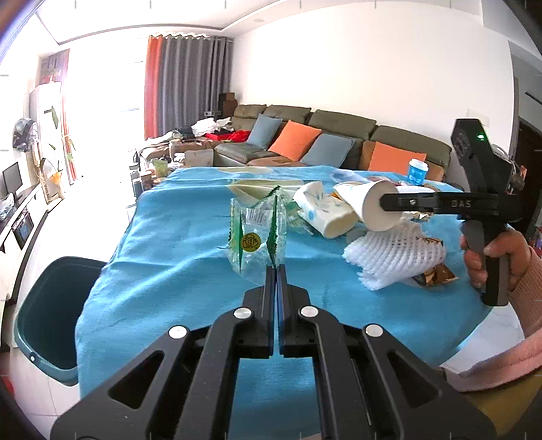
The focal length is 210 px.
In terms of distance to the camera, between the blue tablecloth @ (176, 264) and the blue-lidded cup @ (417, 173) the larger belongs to the blue-lidded cup.
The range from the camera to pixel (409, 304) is 13 cm.
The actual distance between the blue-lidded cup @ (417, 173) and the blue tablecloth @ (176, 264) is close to 64 cm.
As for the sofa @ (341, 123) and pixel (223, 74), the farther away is pixel (223, 74).
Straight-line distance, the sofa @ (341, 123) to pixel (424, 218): 178 cm.
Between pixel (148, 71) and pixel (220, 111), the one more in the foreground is pixel (148, 71).
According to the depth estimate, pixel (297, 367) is 10 cm from the camera.
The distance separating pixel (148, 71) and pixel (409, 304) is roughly 375 cm.
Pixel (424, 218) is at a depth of 28 cm.
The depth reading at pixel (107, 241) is 122 cm.
